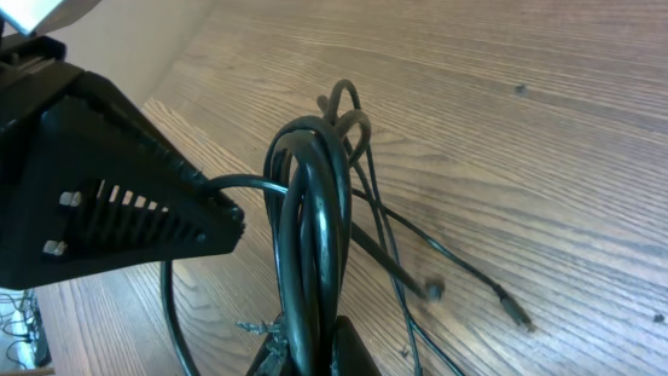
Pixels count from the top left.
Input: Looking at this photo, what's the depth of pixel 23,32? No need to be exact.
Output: Its depth is about 4in.
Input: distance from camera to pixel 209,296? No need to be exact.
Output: Its depth is about 19in.
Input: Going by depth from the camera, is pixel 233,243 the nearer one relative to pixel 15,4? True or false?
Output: false
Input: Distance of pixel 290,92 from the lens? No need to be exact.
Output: Looks like 22in.
